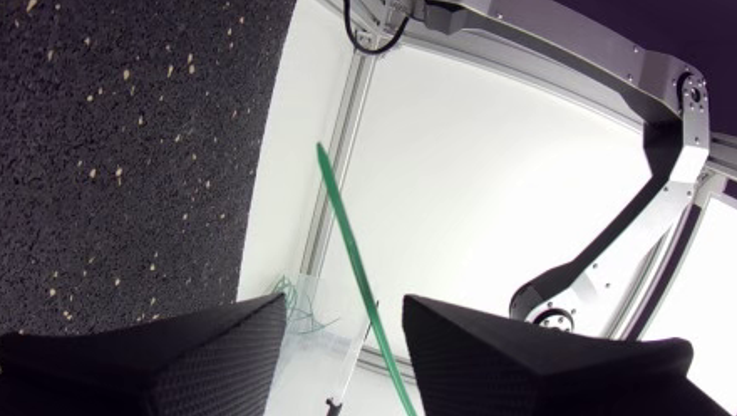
How far does the camera sit from pixel (96, 247)? Tell me briefly.
Answer: Close to 182 mm.
How far do you reckon pixel (479, 26) is from pixel (387, 67)? Tell me briefly.
Answer: Estimated: 431 mm.
What depth does the camera see pixel (225, 41) at? Tell me briefly.
Answer: The camera is 250 mm from pixel (225, 41).
Relative to pixel (479, 26), how far back does pixel (371, 9) sit? Tell me briefly.
Answer: My estimate is 235 mm.
What distance is pixel (387, 67) from the camera at? Tell me briefly.
Answer: Close to 707 mm.
Distance of pixel (278, 406) from the lens? Tell me briefly.
Answer: Around 494 mm.
What distance separates pixel (335, 64) from the camera? Tell me briefly.
Answer: 592 mm, roughly.
